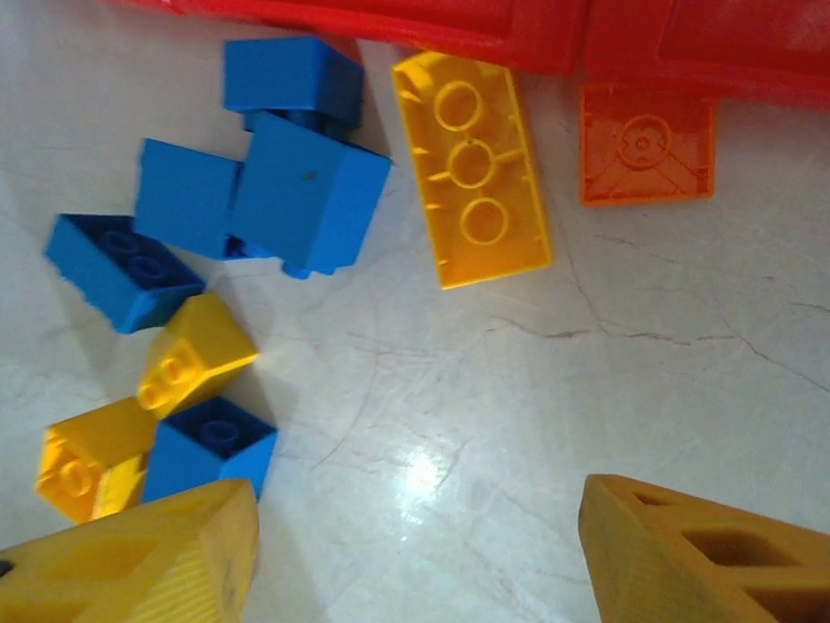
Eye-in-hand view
### If a laser pointer's dot moved from the orange brick located at (646, 143) to the long yellow brick located at (472, 169) on a screen displaying this picture, would it travel right or left?
Left

### Would shifting the gripper slightly leftward, as seen by the camera, bring it nearer to the orange brick located at (646, 143)?
No

